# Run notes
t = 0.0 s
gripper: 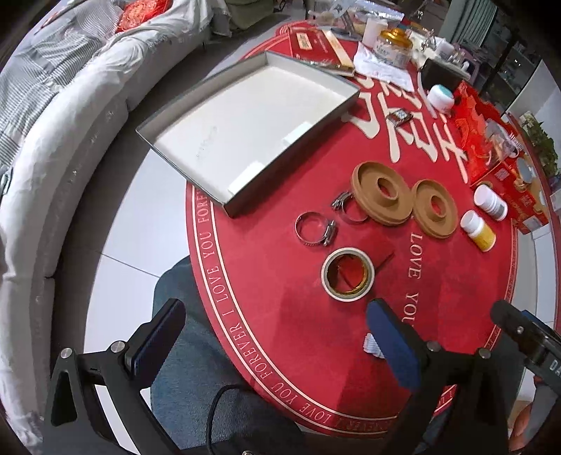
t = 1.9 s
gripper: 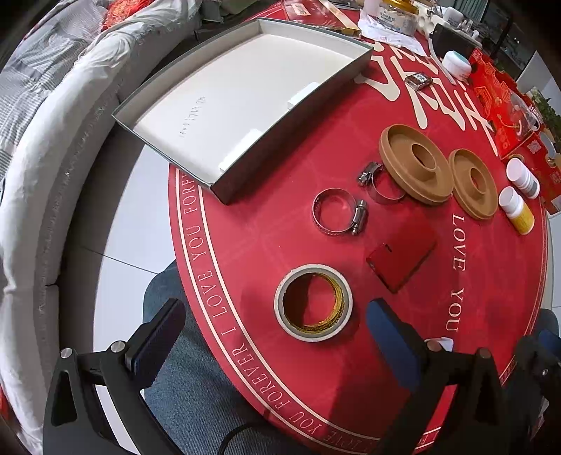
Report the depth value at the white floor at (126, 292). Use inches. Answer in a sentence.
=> Its depth is about 23.8 in.
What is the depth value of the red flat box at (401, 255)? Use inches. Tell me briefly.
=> Somewhere near 5.6 in.
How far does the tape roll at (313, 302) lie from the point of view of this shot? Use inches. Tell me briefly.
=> Roughly 6.0 in.
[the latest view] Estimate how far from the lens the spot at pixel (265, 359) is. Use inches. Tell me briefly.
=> 5.7 in or so.
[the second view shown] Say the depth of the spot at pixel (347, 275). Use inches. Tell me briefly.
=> Around 6.1 in.
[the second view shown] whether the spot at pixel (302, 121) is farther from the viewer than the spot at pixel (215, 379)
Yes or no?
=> yes
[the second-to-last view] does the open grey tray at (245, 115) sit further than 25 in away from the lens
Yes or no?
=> no
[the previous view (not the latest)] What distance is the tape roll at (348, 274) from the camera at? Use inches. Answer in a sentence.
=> The camera is 8.0 in from the tape roll at (348, 274).
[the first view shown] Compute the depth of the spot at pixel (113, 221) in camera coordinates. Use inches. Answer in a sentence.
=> I'd estimate 27.4 in.
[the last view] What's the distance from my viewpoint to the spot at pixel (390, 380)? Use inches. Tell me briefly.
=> Somewhere near 5.2 in.
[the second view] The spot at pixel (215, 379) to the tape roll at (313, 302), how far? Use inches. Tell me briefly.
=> Looks like 4.0 in.
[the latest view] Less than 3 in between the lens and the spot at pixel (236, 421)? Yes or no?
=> no
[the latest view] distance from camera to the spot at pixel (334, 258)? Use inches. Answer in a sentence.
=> Its depth is about 6.2 in.
